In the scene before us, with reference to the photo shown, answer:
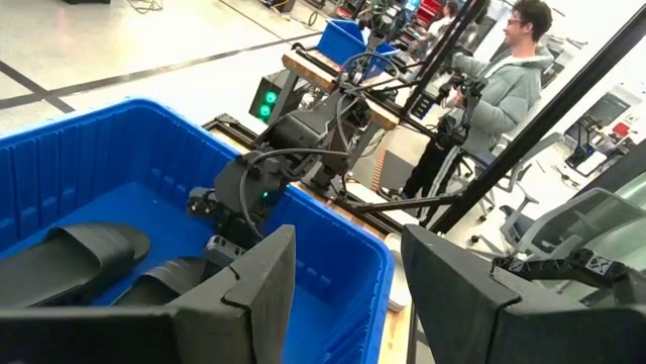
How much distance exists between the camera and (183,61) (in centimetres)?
300.1

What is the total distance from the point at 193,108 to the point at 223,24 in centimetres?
219.0

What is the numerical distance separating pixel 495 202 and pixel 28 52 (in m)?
3.97

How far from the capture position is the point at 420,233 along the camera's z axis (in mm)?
96

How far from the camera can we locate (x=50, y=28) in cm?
246.6

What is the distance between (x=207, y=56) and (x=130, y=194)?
3.09 metres

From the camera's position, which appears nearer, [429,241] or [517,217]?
[429,241]

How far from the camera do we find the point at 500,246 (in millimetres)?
2924

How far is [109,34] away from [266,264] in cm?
352.5

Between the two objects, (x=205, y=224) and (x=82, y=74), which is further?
(x=82, y=74)

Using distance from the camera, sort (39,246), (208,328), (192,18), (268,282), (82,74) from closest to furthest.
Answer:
1. (208,328)
2. (268,282)
3. (39,246)
4. (82,74)
5. (192,18)

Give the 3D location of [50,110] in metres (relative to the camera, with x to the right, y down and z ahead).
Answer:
(-1.597, -0.431, 1.882)

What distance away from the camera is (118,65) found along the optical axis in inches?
98.74

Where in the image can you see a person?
(505, 81)

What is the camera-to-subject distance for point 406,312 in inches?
31.56

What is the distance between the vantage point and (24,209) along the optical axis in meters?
0.47

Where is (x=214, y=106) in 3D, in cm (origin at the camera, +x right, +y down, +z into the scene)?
(-91.2, -64.3, 269.1)

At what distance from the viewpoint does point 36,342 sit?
35 mm
